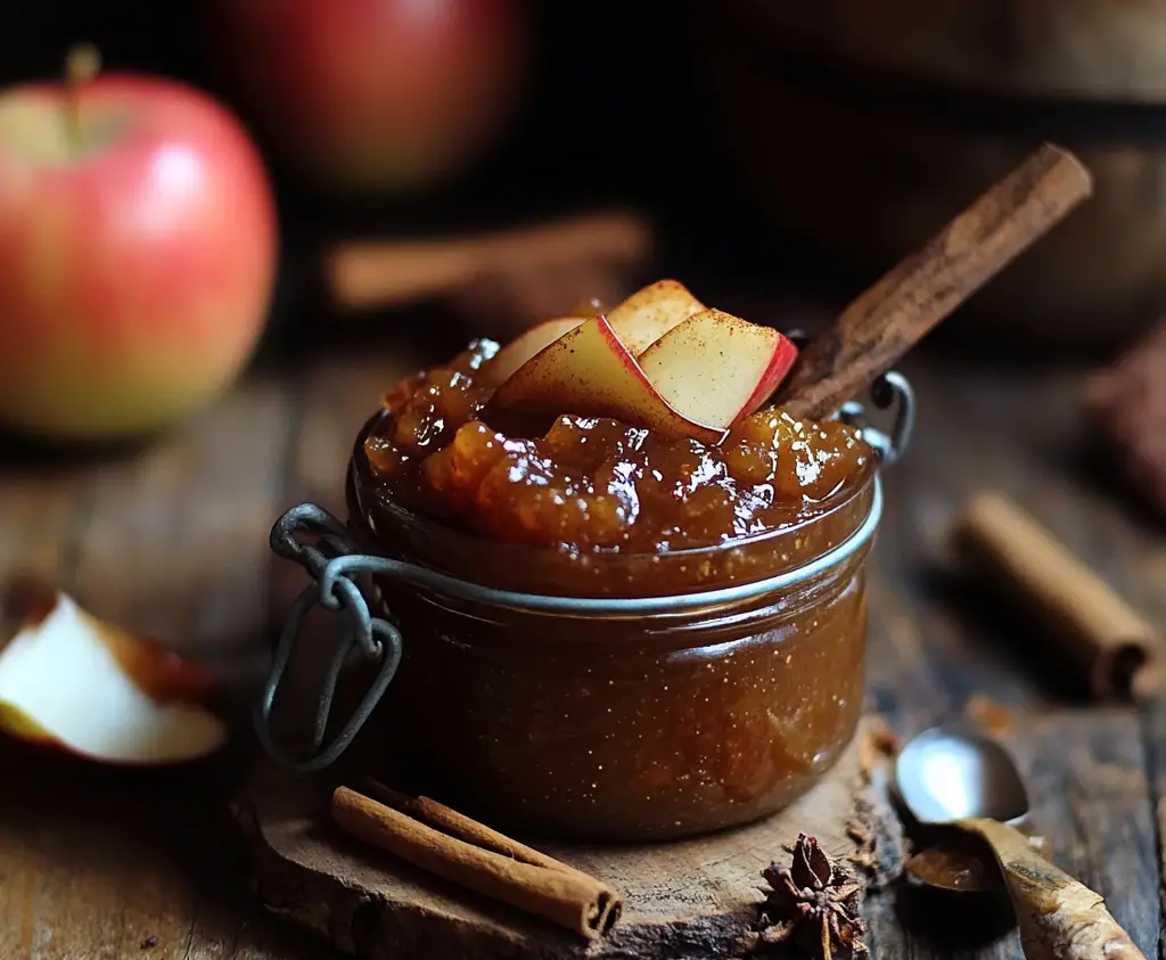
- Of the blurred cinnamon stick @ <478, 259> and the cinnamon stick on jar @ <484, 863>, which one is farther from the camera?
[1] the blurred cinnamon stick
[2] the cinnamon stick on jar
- 1
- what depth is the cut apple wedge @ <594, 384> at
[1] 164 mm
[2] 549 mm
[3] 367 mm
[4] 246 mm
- 3
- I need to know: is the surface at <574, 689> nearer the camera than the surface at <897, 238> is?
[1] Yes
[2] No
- 1
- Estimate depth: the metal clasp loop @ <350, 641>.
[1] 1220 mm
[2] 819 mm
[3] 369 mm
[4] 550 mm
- 3
